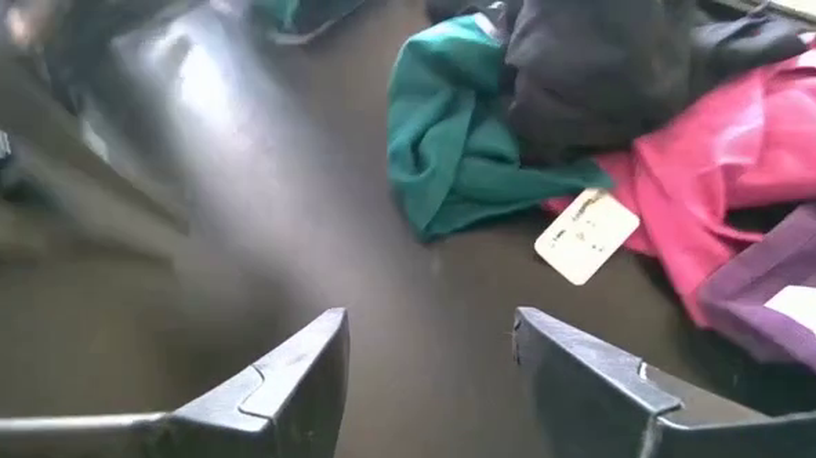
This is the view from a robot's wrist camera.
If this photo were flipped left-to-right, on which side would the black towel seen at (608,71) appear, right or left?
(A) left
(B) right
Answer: (A)
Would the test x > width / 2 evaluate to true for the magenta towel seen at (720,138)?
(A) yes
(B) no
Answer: (A)
